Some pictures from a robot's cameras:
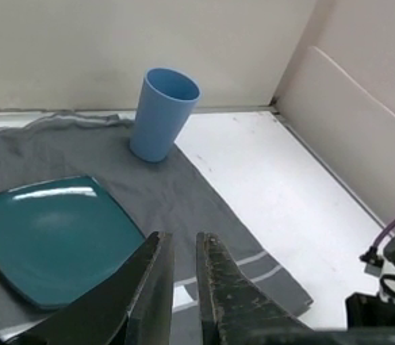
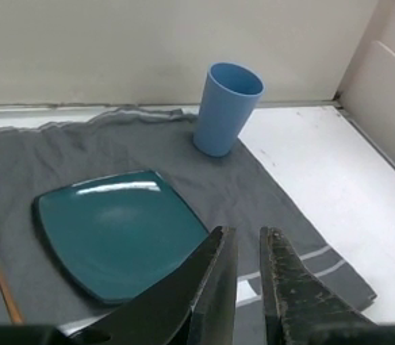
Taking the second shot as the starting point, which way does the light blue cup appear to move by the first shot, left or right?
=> left
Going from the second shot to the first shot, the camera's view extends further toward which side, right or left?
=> right
